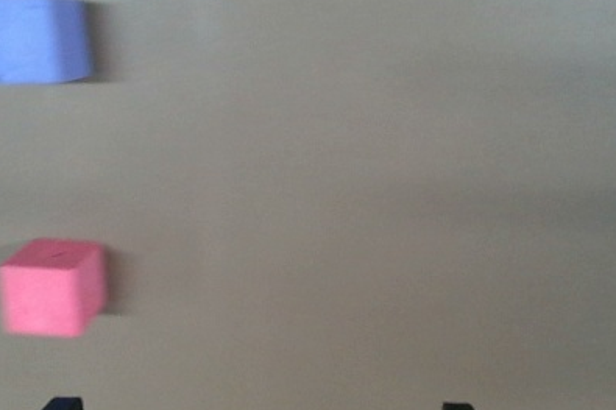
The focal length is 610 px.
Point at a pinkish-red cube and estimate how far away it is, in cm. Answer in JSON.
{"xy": [50, 289], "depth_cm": 47.7}
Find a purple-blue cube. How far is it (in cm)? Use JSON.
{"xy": [27, 41], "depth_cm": 41.7}
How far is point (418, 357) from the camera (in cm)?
54.8
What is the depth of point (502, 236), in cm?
51.0
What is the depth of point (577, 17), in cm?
45.4
